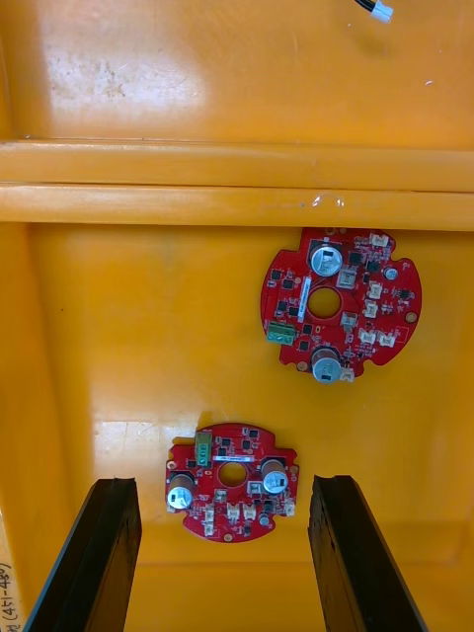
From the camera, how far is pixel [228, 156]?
around 14.9 cm

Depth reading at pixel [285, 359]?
around 24.2 cm

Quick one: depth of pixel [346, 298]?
around 22.5 cm

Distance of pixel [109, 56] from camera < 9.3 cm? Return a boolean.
false

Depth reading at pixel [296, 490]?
around 27.6 cm

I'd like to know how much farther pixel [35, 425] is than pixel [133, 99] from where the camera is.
around 3.3 cm

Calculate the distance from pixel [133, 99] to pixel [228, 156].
around 8.7 cm

